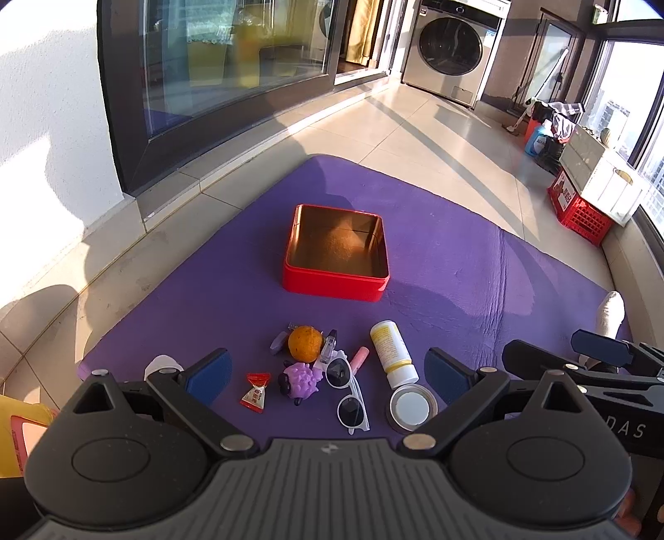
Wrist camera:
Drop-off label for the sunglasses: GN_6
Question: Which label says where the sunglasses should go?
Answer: The sunglasses should go to GN_6.

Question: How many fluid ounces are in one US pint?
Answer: 16 fluid ounces

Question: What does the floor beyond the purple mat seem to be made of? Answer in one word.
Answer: Tile

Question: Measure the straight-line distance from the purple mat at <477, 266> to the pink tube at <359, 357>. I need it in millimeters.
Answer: 405

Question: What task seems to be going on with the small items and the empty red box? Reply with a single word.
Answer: Tidying

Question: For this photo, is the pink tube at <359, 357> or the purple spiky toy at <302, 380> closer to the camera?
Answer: purple spiky toy

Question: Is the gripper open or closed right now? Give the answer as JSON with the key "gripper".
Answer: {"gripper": "open"}

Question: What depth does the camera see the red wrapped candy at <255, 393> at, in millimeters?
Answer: 411

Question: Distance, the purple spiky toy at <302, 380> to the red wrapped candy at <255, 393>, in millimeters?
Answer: 71

